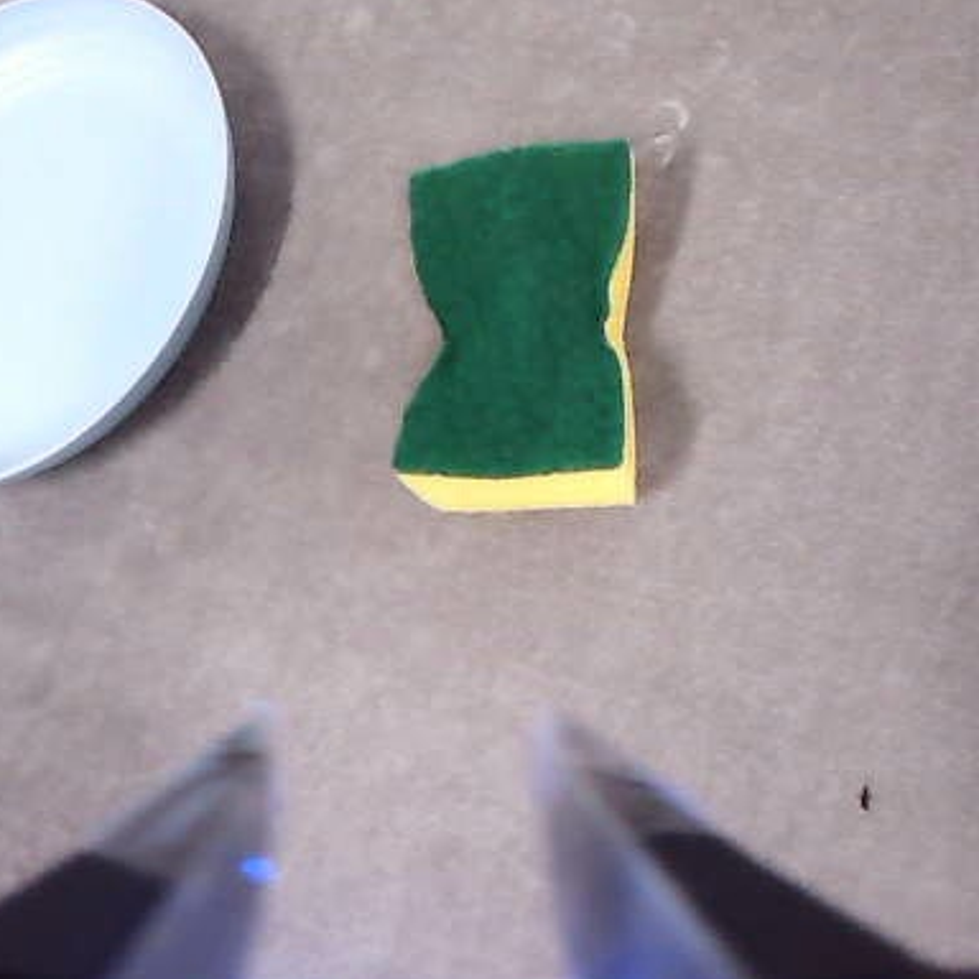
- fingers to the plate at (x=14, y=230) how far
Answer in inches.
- around 14.6in
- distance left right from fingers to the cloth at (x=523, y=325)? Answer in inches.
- right: 1.3in
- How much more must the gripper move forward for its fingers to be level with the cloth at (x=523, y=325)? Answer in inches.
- around 7.9in
